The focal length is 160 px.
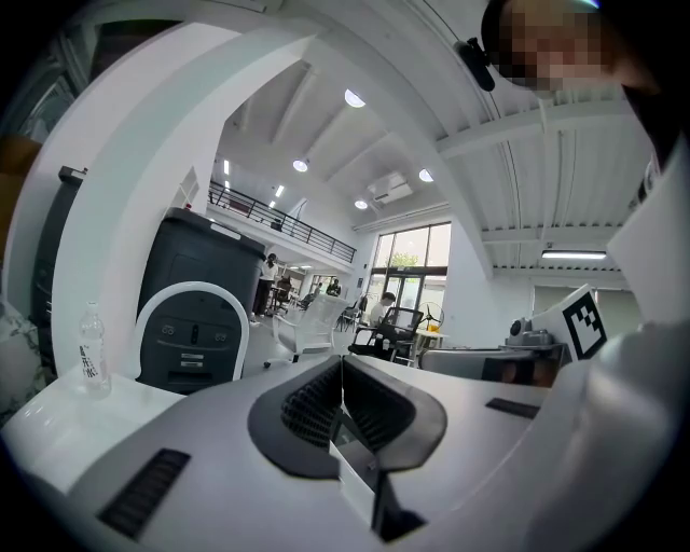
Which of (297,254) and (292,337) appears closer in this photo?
(292,337)

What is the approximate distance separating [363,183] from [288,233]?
11.325 feet

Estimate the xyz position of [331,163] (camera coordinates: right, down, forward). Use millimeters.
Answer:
(-341, -4063, 5118)

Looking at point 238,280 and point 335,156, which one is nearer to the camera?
point 238,280

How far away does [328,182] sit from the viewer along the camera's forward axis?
6.073 metres

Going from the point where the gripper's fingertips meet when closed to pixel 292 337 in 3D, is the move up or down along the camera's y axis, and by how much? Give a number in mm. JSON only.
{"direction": "down", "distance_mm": 439}

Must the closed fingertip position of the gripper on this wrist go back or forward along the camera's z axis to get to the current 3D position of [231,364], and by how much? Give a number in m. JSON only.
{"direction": "forward", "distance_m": 0.543}

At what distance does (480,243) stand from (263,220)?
6.302 m

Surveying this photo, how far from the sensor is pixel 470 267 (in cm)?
384.5

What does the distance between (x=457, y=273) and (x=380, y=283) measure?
2866 mm

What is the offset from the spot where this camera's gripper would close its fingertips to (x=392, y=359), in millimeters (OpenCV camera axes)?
(433, 652, 1151)

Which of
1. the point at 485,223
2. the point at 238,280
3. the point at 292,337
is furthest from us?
the point at 485,223

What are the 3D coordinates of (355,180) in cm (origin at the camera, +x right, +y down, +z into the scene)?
(53.3, -363.5, 559.5)

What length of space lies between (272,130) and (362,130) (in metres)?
3.127

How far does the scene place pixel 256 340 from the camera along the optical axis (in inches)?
82.23

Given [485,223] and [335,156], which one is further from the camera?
[335,156]

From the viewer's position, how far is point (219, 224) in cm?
52.7

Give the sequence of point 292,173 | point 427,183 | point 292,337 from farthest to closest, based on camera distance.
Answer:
point 292,173 > point 427,183 > point 292,337

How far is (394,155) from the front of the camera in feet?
13.710

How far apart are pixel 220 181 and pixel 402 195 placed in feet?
21.423

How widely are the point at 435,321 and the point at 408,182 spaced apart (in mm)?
4616

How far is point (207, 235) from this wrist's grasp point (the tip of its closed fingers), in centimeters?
73.0

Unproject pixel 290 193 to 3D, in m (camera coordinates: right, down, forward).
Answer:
(-1.952, -3.228, 5.743)

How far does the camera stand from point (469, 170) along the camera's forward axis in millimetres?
1371

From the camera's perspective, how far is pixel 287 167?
512.2cm

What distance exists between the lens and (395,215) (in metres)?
5.736

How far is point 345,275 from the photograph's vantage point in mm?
7283
